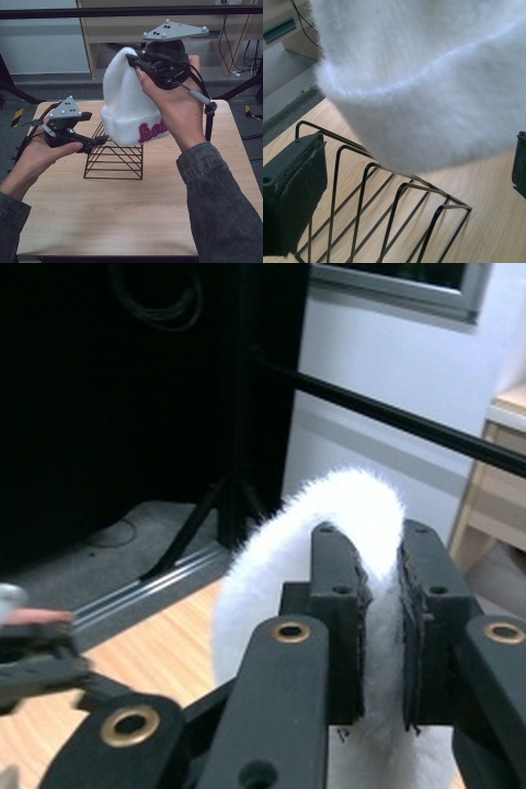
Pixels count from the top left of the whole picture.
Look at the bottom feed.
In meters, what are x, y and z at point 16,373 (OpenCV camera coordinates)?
(-0.624, -0.392, 1.317)

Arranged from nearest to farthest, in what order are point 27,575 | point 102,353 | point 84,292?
1. point 84,292
2. point 102,353
3. point 27,575

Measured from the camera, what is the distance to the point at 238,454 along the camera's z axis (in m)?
1.606

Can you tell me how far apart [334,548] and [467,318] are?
1.340m

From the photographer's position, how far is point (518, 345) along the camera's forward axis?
3.929 ft

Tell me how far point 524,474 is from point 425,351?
21.33 inches

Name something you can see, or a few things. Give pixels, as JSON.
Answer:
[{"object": "white fur", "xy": [349, 511]}]

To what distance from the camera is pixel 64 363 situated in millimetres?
1381

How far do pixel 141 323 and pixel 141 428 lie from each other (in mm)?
339

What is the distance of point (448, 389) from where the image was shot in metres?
1.305

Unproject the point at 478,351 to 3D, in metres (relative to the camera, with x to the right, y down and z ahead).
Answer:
(0.580, -0.470, 1.208)

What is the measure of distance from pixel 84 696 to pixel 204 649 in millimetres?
389

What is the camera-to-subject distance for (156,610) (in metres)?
1.684

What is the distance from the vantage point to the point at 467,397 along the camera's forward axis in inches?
50.12

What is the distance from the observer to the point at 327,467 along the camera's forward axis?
5.784ft

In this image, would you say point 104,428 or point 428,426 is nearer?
point 428,426

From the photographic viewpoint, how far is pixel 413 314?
4.272ft

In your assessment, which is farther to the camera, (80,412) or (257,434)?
(257,434)
